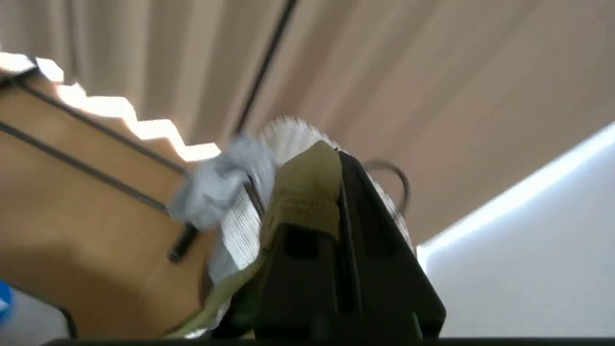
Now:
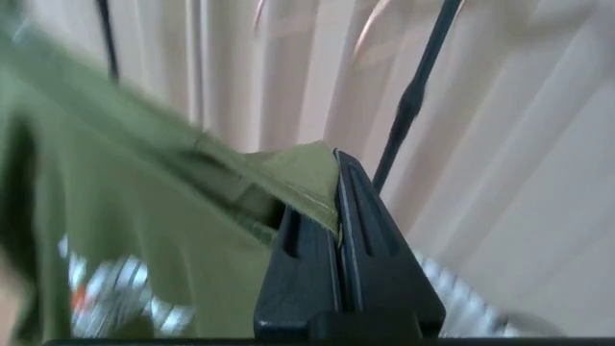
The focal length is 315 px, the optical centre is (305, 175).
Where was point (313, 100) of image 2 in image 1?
out of view
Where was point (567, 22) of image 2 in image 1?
out of view
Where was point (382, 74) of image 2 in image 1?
out of view
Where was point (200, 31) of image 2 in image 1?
out of view
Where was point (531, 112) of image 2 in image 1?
out of view
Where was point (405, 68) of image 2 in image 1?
out of view
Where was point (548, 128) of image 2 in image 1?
[420, 14]
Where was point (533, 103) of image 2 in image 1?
out of view
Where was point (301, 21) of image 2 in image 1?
out of view
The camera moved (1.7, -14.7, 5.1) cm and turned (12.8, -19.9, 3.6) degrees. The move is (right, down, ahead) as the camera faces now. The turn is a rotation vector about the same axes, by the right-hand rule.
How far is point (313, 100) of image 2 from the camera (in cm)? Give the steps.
In image 1: out of view, so can't triangulate
Depth by eye ≈ 75.6 cm
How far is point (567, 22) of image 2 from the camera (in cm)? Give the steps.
In image 1: out of view, so can't triangulate
Depth by eye ≈ 50.3 cm
